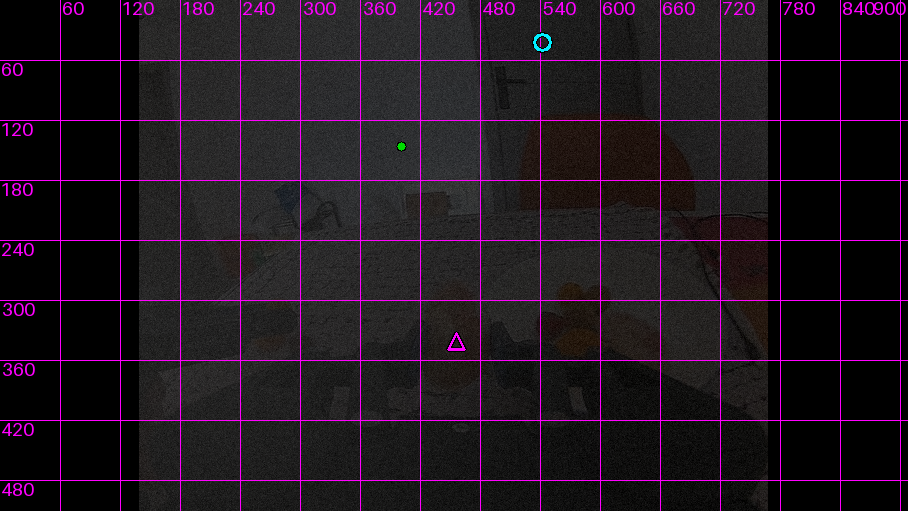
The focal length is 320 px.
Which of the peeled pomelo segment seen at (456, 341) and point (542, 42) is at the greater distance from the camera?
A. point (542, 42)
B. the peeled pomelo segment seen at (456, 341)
A
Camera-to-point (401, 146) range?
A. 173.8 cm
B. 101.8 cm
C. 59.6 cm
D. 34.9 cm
A
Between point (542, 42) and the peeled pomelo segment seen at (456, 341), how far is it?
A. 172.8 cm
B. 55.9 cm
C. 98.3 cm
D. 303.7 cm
A
